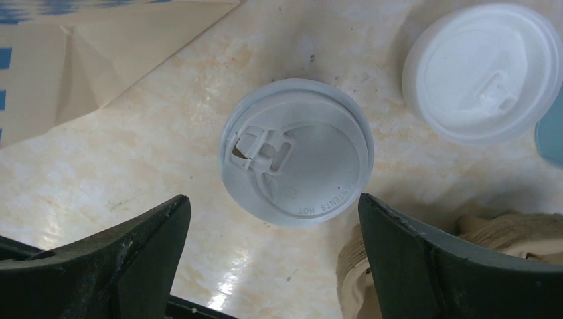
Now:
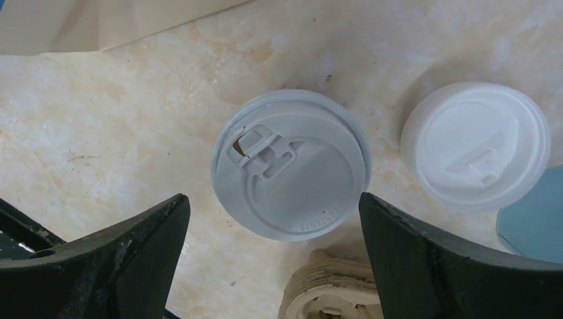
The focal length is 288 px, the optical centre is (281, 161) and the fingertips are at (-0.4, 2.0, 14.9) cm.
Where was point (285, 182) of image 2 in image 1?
[292, 170]
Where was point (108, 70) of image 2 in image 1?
[116, 121]
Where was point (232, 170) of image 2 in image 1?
[240, 175]
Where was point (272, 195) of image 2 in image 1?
[285, 186]
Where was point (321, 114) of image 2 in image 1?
[303, 97]
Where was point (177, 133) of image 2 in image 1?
[192, 157]
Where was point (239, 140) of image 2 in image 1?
[236, 146]
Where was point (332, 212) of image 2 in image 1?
[347, 185]
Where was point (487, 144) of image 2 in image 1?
[493, 68]
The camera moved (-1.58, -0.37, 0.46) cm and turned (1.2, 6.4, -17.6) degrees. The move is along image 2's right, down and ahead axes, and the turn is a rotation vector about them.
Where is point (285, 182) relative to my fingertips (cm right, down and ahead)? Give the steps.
Same point in image 1: (292, 170)
Lens distortion: small
Without the rotation = (292, 170) rotated by (-1.2, -6.4, 17.6) degrees = (256, 174)
Parallax in x = 256 - 285 = -29 px
Pixels from centre = 256 - 281 = -25 px
Depth = (focal length * move right - pixels from centre * move ahead) / parallax = (288 * (-1.58) - (-25) * 0.46) / (-29) = (-455.04 - (-11.5)) / (-29) = -443.54 / (-29) = 15.3 cm
Right of the camera = (x - centre x) * depth / focal length = (285 - 281) * 15.3 / 288 = 0.2 cm
Down from the camera = (y - centre y) * depth / focal length = (182 - 161) * 15.3 / 288 = 1.1 cm
Offset = (right, down, depth) - fingertips = (0.2, 1.1, 15.3) - (-0.4, 2.0, 14.9) = (0.6, -0.9, 0.4) cm
Is that point where the fingertips would close? maybe
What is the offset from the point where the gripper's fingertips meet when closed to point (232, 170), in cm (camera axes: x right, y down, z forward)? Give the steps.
Same point in image 1: (240, 175)
Lens distortion: small
Without the rotation = (240, 175) rotated by (-1.2, -6.4, 17.6) degrees = (204, 163)
Parallax in x = 204 - 232 = -28 px
Pixels from centre = 204 - 281 = -77 px
Depth = (focal length * move right - pixels from centre * move ahead) / parallax = (288 * (-1.58) - (-77) * 0.46) / (-28) = (-455.04 - (-35.42)) / (-28) = -419.62 / (-28) = 15.0 cm
Right of the camera = (x - centre x) * depth / focal length = (232 - 281) * 15.0 / 288 = -2.6 cm
Down from the camera = (y - centre y) * depth / focal length = (170 - 161) * 15.0 / 288 = 0.5 cm
Offset = (right, down, depth) - fingertips = (-2.6, 0.5, 15.0) - (-0.4, 2.0, 14.9) = (-2.2, -1.5, 0.1) cm
Is that point where the fingertips would close? maybe
